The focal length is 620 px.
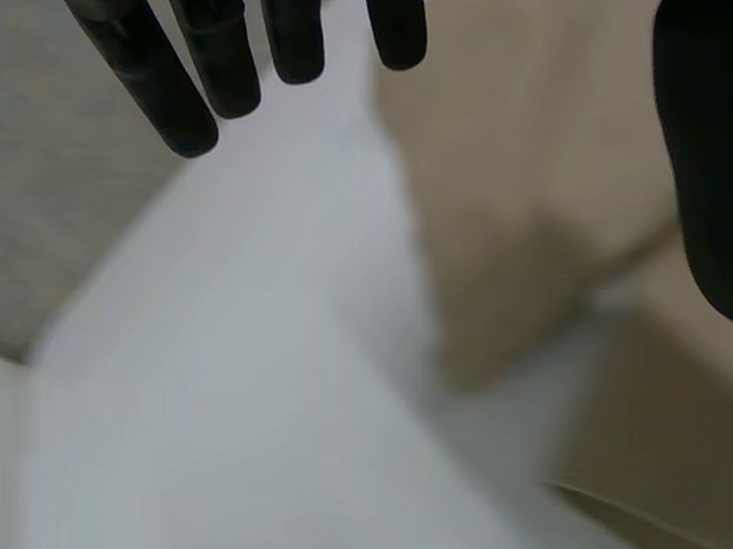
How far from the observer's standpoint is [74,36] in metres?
0.573

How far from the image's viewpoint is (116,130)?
0.630 meters

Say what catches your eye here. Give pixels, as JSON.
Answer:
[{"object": "tan cloth", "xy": [531, 201]}]

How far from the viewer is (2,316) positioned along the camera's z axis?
0.669 metres

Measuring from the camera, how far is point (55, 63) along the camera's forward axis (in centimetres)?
57.8

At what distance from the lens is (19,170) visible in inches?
23.92

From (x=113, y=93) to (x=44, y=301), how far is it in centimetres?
23.9

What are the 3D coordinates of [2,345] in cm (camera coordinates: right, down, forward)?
(-38.8, 7.6, 68.0)

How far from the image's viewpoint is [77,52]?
58.2 cm

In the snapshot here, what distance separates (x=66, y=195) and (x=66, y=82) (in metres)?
0.113

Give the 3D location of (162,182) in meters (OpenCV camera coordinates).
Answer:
(-0.214, -0.097, 0.663)

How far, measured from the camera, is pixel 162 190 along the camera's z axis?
0.647 m

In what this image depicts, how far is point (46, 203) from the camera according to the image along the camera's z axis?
2.076 ft

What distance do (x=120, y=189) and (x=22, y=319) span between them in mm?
177
